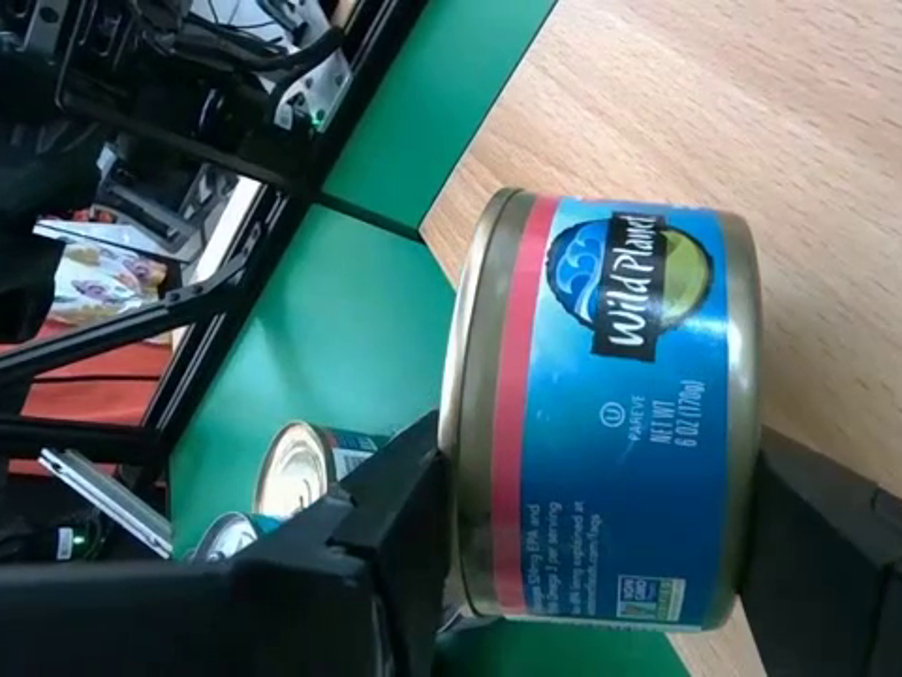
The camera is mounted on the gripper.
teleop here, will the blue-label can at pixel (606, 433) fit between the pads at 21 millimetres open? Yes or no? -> No
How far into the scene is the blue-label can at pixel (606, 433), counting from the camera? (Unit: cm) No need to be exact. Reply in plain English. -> The blue-label can at pixel (606, 433) sits 8 centimetres from the camera.
